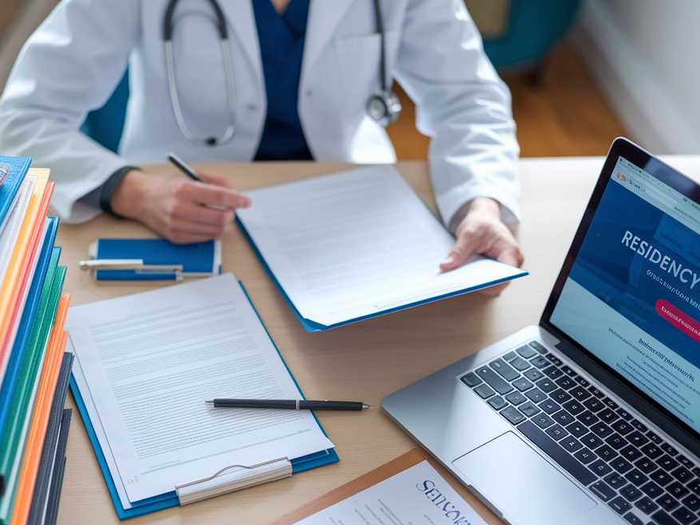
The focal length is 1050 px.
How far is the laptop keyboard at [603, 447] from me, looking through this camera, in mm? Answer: 930 millimetres from the camera.
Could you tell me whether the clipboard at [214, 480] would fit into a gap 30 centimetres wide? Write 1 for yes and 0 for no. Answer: 1
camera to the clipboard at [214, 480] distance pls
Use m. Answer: 0.91 metres.
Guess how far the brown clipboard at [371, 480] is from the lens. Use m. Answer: Its depth is about 0.92 metres.
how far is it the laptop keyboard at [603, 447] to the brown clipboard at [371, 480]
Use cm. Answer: Straight line: 21 centimetres.
